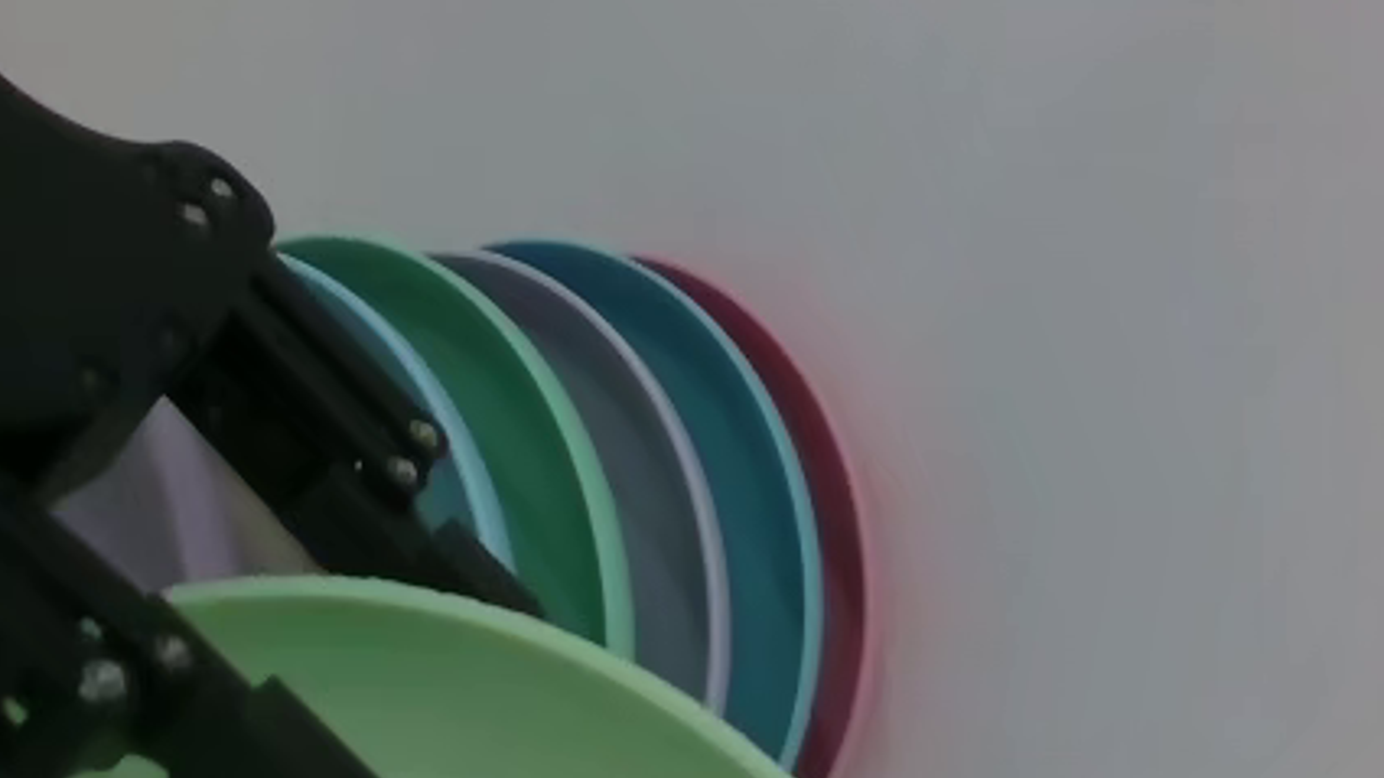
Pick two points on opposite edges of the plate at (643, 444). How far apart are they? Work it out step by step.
Actual size ≈ 10.9 cm
Opposite edges: (523, 265), (726, 677)
Apparent size = √((726 - 523)² + (677 - 265)²) = 459 px
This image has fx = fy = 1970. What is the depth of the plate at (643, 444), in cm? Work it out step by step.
Distance = focal length · actual size / apparent size = 1970 · 10.9 / 459 = 46.8 cm
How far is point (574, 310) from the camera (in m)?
0.469
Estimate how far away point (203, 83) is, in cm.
65.5
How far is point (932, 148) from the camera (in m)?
0.499
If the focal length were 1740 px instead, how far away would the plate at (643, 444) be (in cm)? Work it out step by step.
Distance = focal length · actual size / apparent size = 1740 · 10.9 / 459 = 41.3 cm
